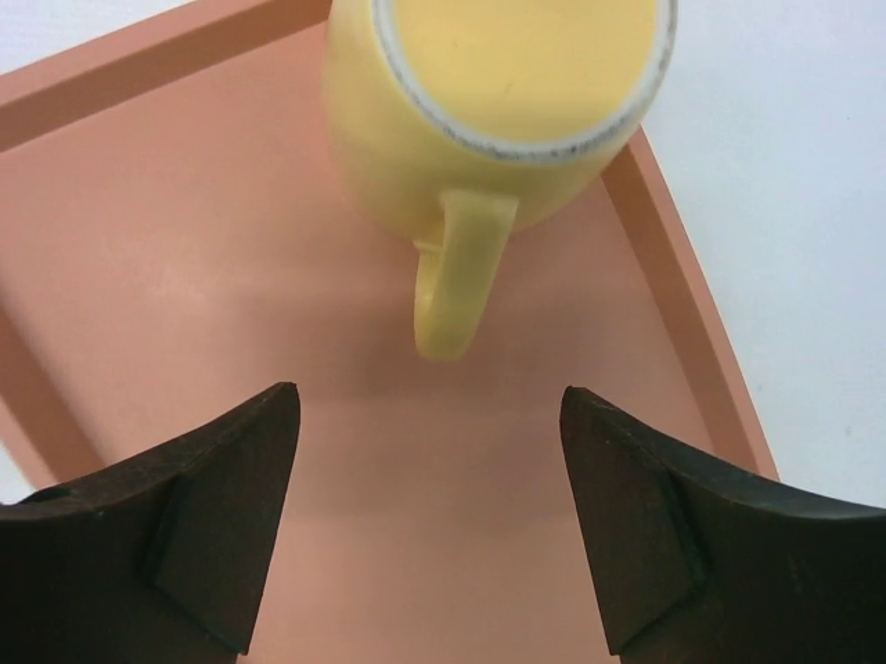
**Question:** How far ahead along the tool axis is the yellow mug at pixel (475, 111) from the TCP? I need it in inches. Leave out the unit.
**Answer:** 0.2

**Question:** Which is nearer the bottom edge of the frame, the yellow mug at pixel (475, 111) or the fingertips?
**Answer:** the fingertips

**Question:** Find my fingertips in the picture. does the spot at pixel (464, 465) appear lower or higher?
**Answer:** lower

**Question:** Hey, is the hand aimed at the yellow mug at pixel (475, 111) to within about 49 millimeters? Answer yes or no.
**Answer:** no

